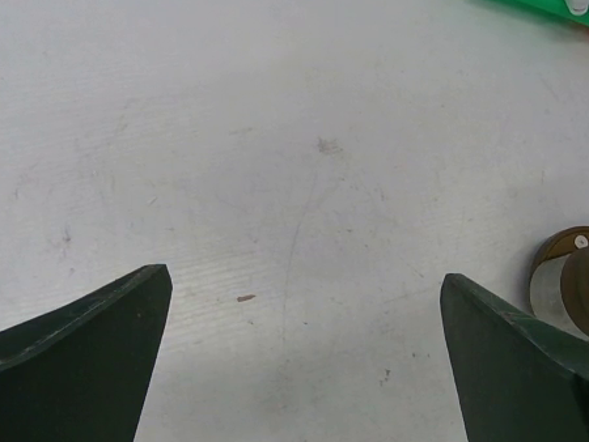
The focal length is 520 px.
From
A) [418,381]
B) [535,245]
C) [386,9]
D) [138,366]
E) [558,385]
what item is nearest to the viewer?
[558,385]

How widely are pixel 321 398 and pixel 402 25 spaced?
0.307 meters

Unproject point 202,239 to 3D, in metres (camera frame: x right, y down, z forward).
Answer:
(-0.064, 0.013, 0.362)

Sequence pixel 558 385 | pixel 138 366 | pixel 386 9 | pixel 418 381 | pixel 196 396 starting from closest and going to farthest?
pixel 558 385 → pixel 138 366 → pixel 196 396 → pixel 418 381 → pixel 386 9

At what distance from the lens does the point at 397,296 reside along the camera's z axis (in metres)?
0.376

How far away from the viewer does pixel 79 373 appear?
99mm

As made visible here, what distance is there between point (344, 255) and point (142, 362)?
25.6 centimetres

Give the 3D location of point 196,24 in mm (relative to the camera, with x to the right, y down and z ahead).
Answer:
(-75, -152, 399)

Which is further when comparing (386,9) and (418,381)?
(386,9)

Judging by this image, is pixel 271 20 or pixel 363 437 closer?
pixel 363 437

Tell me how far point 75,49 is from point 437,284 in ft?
1.042

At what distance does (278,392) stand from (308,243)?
0.345 ft

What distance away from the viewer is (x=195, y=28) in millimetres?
398

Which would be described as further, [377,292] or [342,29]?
[342,29]

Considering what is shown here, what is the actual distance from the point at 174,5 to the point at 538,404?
1.300 feet

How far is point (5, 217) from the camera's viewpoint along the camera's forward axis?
0.344m

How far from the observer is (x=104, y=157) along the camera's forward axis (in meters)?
0.364

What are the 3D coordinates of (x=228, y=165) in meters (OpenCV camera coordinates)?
(-0.048, -0.040, 0.377)

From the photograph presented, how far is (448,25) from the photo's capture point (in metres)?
0.440

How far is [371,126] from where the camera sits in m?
0.405

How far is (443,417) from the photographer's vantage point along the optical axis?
36.1 cm

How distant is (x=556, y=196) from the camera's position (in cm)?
41.9

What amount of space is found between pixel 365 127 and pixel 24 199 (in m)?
0.249
